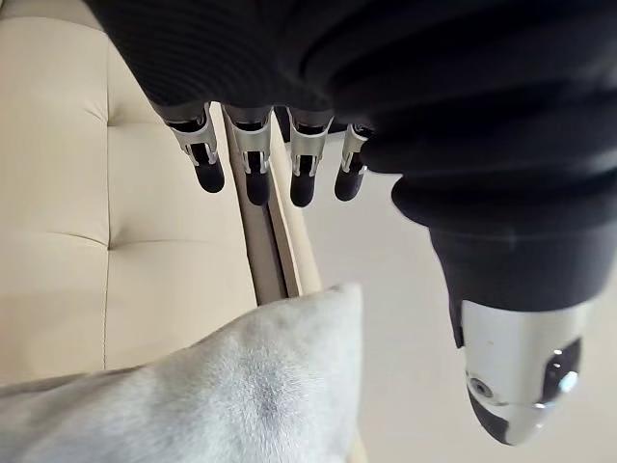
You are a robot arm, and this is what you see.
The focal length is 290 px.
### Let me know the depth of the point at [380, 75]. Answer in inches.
2.2 in

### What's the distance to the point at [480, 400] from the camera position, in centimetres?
8.0 cm

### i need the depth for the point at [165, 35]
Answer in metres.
0.061 m

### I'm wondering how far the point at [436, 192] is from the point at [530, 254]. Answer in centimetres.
2.0 cm

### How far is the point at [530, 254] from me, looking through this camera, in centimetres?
5.4 cm

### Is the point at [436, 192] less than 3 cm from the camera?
no

